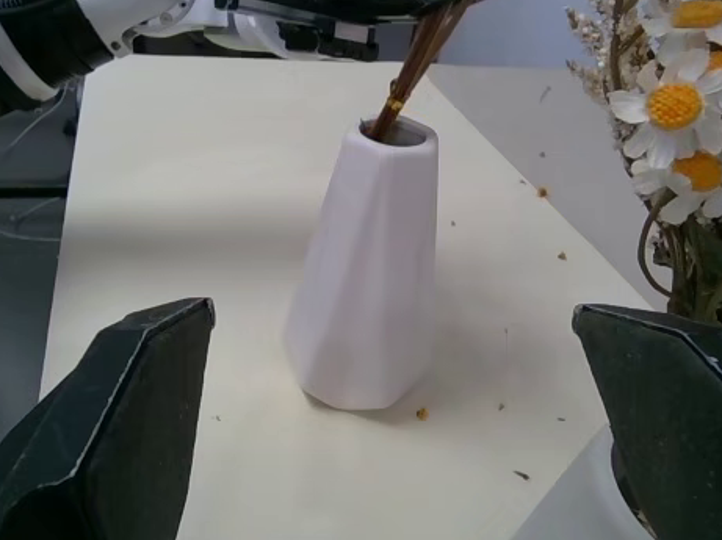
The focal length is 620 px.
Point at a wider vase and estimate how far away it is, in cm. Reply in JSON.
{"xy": [359, 329], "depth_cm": 29.6}
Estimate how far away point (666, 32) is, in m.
0.125
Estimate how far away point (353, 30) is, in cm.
27.6
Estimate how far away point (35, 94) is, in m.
0.344
